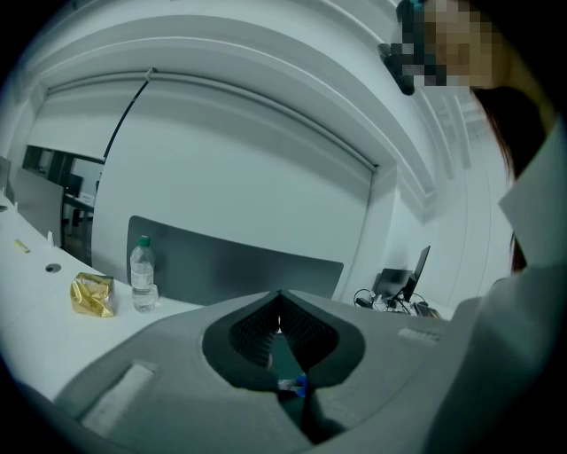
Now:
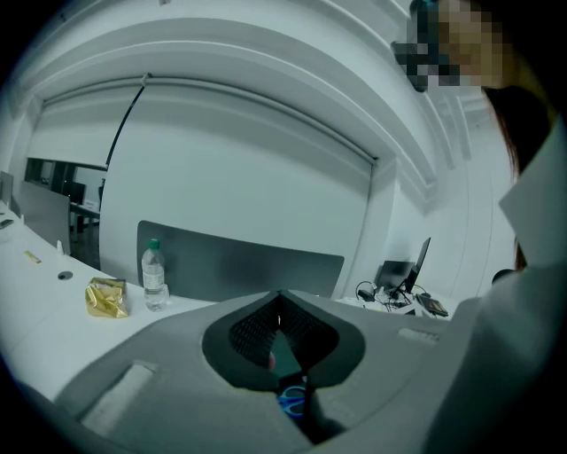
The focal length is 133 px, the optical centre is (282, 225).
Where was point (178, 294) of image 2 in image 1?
[168, 296]
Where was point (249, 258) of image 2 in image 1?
[244, 261]
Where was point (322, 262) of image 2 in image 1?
[321, 268]
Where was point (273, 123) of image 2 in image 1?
[275, 125]
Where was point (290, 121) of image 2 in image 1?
[292, 123]
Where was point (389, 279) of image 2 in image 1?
[387, 287]
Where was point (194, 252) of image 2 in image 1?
[186, 251]
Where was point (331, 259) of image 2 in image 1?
[330, 265]
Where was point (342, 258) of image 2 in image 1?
[341, 264]
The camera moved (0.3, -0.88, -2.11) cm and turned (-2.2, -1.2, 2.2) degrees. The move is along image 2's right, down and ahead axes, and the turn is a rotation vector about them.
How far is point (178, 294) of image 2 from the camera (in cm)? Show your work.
In image 1: (168, 296)
Lens distortion: too large to triangulate
Estimated depth: about 37.2 cm
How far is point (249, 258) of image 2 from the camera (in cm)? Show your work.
In image 1: (244, 261)
Lens distortion: small
Corrected for the turn = (244, 261) rotated by (2.2, 1.2, -2.2) degrees = (249, 257)
Disparity in y = 257 - 258 = -1 px, too small to triangulate
Estimated depth: about 43.7 cm
